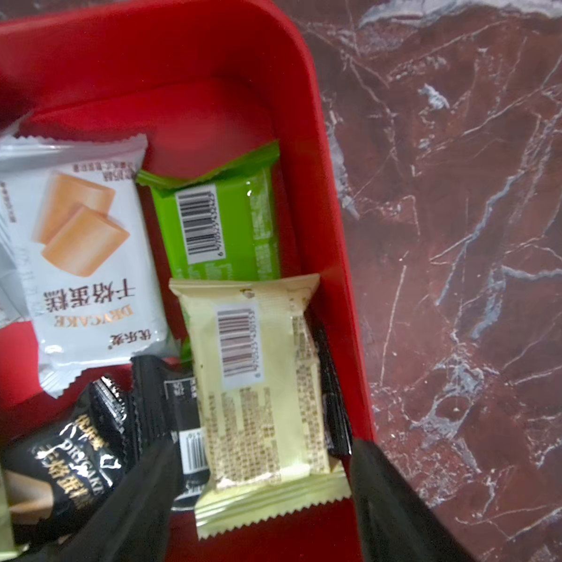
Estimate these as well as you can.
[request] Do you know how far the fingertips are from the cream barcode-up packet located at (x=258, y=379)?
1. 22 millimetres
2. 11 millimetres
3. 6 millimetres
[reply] 1
